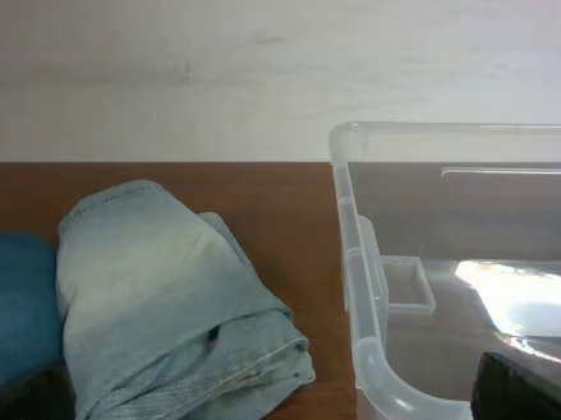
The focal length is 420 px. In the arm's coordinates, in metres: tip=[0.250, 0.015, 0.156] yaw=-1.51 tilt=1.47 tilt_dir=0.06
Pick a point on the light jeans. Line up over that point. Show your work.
Light jeans: pixel (187, 345)
Where the gripper would land: below the picture
Gap right in the picture: about -0.057 m
Gap up in the picture: about 0.120 m
Picture right, in the arm's axes = (cos(yaw), sin(yaw)) = (cos(-1.51), sin(-1.51)) = (0.061, -0.998)
Picture up, in the arm's axes = (-sin(yaw), cos(yaw)) = (0.998, 0.061)
Move = gap right * picture right + gap up * picture up = -0.057 * (0.061, -0.998) + 0.120 * (0.998, 0.061) = (0.116, 0.064) m
Goal = tip + move = (0.250, 0.015) + (0.116, 0.064) = (0.366, 0.079) m
Distance to move = sqrt(0.116^2 + 0.064^2) = 0.132 m
Lined up before moving (within 0.02 m)? 0.132 >= 0.02, so no
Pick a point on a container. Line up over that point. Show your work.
Container: pixel (513, 222)
Where the gripper would land: below the picture
Gap right in the picture: about 0.215 m
Gap up in the picture: about 0.262 m
Picture right, in the arm's axes = (cos(yaw), sin(yaw)) = (cos(-1.51), sin(-1.51)) = (0.061, -0.998)
Picture up, in the arm's axes = (-sin(yaw), cos(yaw)) = (0.998, 0.061)
Move = gap right * picture right + gap up * picture up = 0.215 * (0.061, -0.998) + 0.262 * (0.998, 0.061) = (0.275, -0.199) m
Goal = tip + move = (0.250, 0.015) + (0.275, -0.199) = (0.525, -0.184) m
Distance to move = sqrt(0.275^2 + (-0.199)^2) = 0.339 m
Lined up before moving (within 0.02 m)? 0.339 >= 0.02, so no
